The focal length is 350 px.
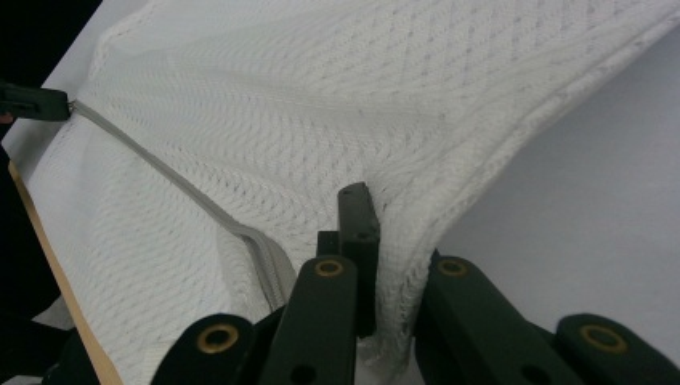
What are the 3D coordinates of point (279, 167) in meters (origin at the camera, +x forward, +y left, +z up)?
(0.170, 0.029, 0.012)

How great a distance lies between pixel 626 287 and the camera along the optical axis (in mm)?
100

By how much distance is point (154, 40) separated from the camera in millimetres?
298

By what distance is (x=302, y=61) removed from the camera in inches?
7.31

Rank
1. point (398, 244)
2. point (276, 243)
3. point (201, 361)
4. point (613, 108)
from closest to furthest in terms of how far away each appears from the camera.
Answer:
point (201, 361), point (398, 244), point (613, 108), point (276, 243)

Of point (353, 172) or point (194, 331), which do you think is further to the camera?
point (353, 172)

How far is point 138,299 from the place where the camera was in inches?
7.30

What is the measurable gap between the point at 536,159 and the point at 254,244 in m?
0.120

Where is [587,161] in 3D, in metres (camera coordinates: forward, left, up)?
(0.114, -0.082, 0.010)

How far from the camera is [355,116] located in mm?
159

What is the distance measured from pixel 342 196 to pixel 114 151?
23.5 cm

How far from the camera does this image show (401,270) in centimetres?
7.7

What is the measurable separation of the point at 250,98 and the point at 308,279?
155 mm

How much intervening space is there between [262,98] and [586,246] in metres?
0.163

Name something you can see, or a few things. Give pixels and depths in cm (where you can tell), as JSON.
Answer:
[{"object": "mesh", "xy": [401, 265]}, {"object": "zipper", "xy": [164, 169], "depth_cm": 22.0}]

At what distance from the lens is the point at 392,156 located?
13.0 cm

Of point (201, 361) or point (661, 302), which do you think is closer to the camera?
point (201, 361)

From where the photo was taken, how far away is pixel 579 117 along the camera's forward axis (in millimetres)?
118
